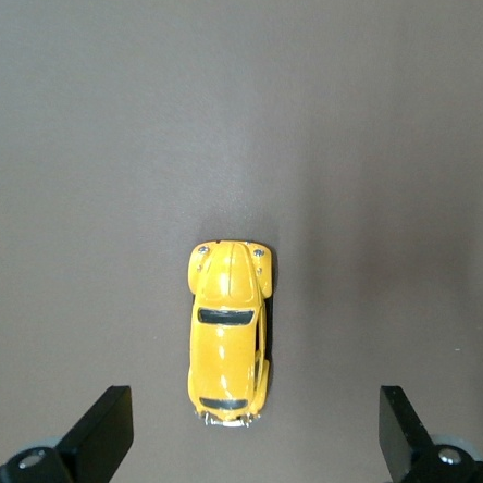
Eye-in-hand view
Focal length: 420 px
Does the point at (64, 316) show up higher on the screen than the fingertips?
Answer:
yes
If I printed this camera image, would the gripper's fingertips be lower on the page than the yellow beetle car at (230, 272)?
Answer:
yes
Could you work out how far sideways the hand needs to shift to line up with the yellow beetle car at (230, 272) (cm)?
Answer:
left: 1.8
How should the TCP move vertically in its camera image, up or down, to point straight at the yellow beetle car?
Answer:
up
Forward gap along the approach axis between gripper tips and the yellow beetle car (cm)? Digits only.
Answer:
6.2
